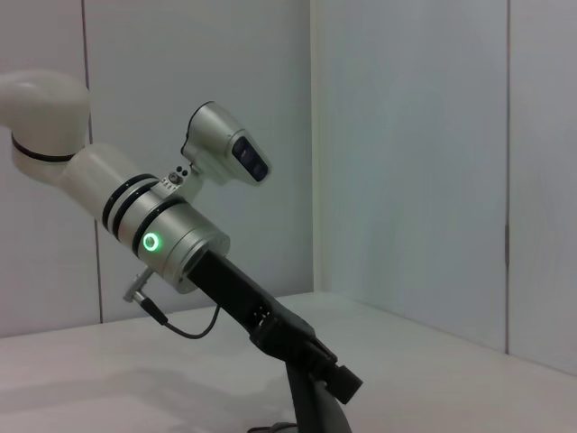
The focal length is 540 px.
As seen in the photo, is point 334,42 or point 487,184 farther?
point 334,42

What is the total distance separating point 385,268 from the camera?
2.650 ft

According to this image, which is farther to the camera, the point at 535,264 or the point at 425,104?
the point at 425,104

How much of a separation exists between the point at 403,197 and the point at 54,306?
50.3cm

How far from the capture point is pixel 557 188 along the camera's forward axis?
0.554 m

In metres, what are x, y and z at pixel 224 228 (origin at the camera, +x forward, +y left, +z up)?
(0.868, 0.111, -0.016)

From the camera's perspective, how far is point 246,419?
502 mm

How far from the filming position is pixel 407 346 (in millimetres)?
671

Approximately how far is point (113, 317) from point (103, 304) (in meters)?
0.024

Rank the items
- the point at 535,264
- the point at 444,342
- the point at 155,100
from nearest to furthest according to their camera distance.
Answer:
the point at 535,264 → the point at 444,342 → the point at 155,100

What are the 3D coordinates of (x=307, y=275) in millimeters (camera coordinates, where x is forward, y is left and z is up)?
(958, -23, -101)

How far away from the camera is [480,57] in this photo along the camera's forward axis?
0.622 m

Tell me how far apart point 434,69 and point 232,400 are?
1.503 ft

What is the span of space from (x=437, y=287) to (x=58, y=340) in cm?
50.0

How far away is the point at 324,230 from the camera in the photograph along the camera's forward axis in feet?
3.051

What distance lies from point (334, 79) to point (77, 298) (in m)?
0.502

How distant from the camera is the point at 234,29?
0.829 m

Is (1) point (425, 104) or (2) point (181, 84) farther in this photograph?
(2) point (181, 84)

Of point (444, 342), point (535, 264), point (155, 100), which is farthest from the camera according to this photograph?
point (155, 100)

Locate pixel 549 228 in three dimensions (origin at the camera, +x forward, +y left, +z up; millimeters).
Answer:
(567, -262, -11)

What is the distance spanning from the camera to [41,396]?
0.553 metres

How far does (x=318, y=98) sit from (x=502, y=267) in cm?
42.5

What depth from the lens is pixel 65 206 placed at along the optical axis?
0.744 metres
